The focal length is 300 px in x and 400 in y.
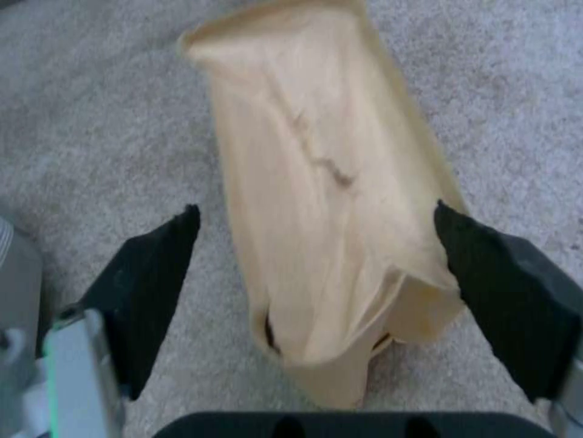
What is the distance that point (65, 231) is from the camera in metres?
0.255

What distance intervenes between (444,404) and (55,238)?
0.306 m

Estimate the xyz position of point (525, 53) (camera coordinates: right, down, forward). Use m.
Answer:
(0.193, -0.104, 0.244)

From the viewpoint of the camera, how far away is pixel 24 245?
0.185 m

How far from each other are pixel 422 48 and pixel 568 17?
0.376 ft

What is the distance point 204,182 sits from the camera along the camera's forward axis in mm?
250

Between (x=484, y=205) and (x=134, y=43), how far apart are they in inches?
17.37

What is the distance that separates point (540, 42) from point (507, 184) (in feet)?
0.418

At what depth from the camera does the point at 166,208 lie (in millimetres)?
244

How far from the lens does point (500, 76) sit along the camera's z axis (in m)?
0.238

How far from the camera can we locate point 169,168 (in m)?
0.268

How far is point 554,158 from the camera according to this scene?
193mm

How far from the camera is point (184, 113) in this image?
30.3cm

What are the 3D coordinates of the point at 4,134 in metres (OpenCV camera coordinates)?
(-0.348, -0.077, 0.357)

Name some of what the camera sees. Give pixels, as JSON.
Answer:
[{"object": "brown paper bag", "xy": [321, 201]}]

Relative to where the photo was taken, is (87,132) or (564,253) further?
(87,132)

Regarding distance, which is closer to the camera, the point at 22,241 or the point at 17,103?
the point at 22,241

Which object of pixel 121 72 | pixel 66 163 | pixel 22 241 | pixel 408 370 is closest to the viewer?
pixel 408 370
